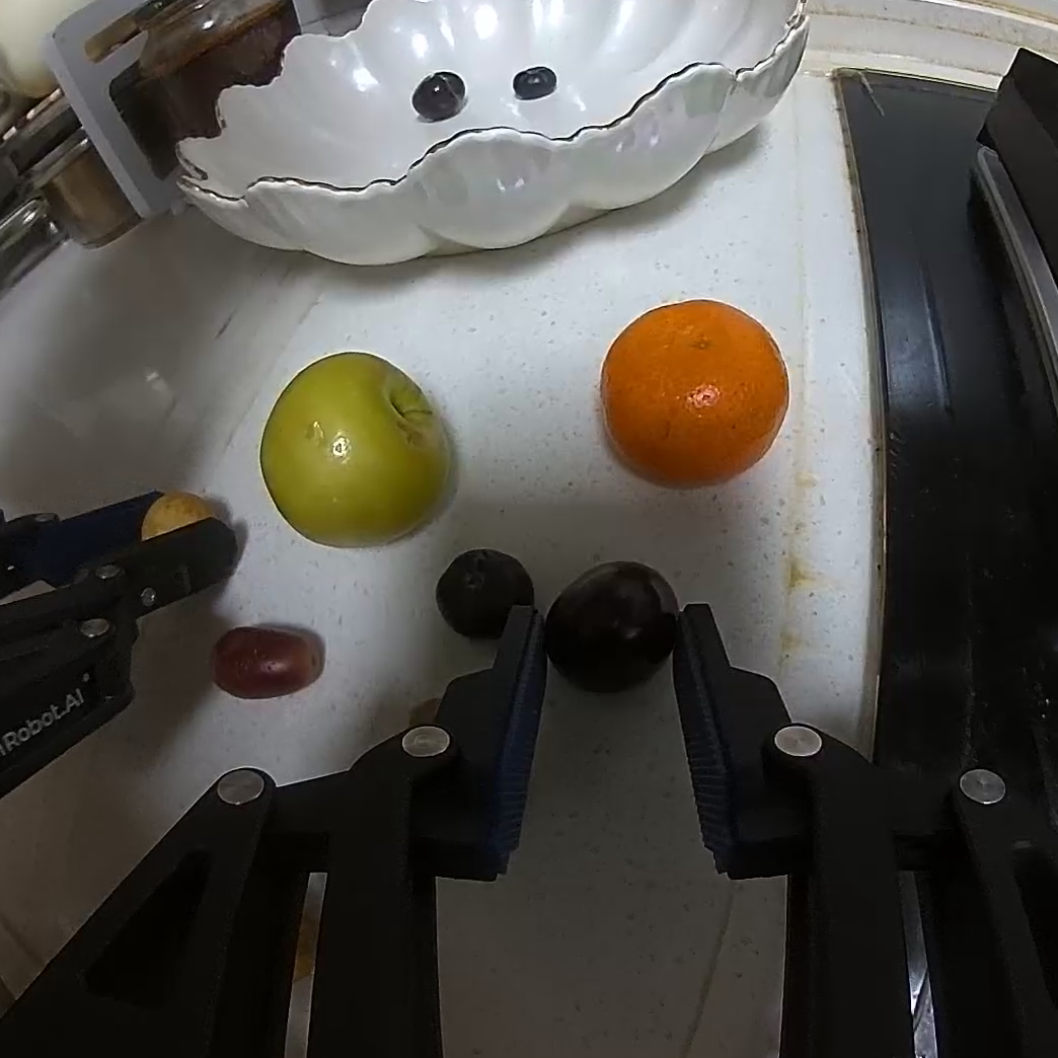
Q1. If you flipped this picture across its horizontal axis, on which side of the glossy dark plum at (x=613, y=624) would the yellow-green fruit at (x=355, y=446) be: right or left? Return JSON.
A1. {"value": "left"}

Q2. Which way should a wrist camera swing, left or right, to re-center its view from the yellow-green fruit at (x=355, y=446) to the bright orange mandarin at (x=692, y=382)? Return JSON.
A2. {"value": "right"}

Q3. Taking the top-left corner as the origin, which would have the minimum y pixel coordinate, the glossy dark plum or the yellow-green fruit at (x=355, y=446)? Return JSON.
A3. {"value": "the yellow-green fruit"}

